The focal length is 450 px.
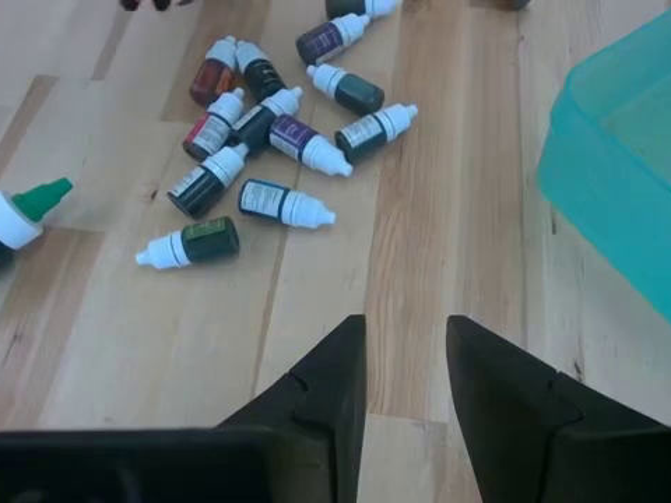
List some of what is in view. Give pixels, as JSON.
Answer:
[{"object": "teal tray", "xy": [670, 182]}]

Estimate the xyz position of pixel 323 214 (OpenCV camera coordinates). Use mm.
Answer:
(-5, -18, 228)

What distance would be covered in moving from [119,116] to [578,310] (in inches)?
10.84

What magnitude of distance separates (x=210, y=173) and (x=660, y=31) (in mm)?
226

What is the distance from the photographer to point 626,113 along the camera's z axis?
254 millimetres

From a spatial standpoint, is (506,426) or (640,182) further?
(640,182)

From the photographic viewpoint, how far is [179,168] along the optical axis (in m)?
0.259

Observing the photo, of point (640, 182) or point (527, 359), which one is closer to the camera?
point (527, 359)

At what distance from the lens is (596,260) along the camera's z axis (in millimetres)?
221

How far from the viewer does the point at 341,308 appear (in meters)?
0.221

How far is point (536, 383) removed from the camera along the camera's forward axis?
0.068m

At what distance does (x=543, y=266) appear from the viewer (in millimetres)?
222

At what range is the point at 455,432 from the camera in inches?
7.67

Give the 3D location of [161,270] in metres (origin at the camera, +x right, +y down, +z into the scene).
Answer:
(-0.087, 0.010, 0.235)

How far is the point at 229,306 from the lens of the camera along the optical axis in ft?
0.738

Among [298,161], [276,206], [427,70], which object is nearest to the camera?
[276,206]

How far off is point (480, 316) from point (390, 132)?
10.8 cm

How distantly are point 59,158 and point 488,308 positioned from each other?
249 mm
